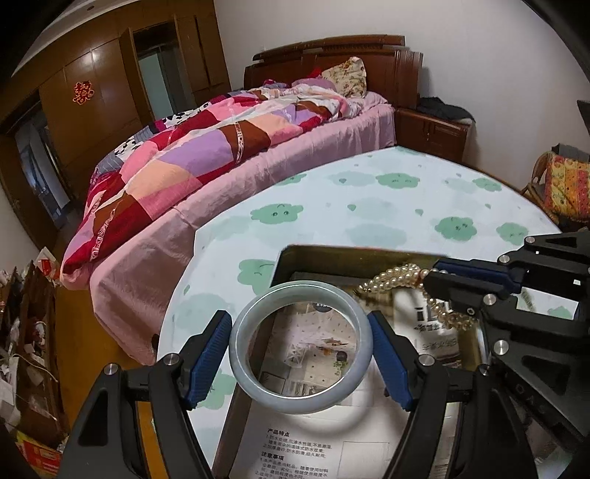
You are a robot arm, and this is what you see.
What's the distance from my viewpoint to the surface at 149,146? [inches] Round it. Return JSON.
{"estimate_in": 30}
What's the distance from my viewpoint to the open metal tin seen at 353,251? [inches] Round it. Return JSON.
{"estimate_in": 7}
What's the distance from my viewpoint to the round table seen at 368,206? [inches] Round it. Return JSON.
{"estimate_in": 11}
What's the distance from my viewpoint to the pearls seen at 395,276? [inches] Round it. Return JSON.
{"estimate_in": 6}
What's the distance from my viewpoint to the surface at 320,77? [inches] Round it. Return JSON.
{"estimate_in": 54}
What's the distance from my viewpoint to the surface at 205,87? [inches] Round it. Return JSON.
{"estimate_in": 92}
